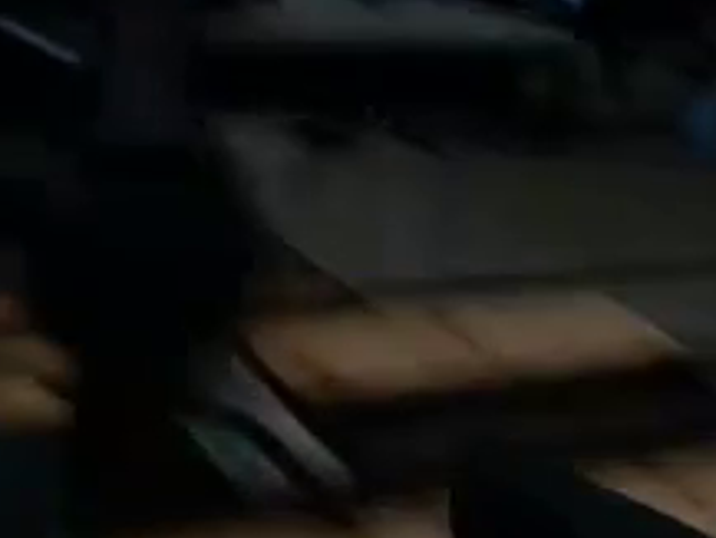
In this picture, how far from the camera is pixel (410, 361) (m)? -> 0.596
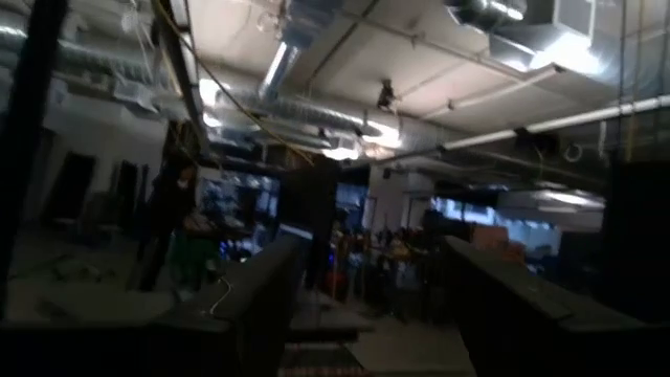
In this picture, how far from the camera is pixel (349, 48) (m)? -> 3.520
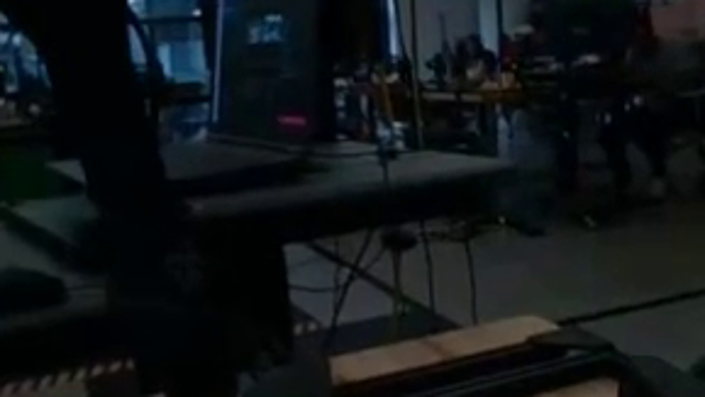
In this picture, how far from the camera is pixel (350, 64) (m)? -> 0.961
